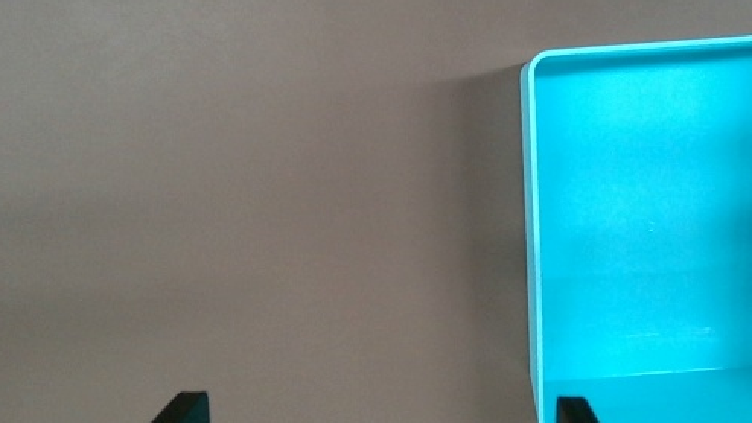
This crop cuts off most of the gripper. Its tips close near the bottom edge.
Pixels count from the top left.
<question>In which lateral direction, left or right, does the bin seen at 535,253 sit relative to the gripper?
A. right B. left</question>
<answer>A</answer>
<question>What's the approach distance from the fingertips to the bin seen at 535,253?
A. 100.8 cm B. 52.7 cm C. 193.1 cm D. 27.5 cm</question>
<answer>D</answer>
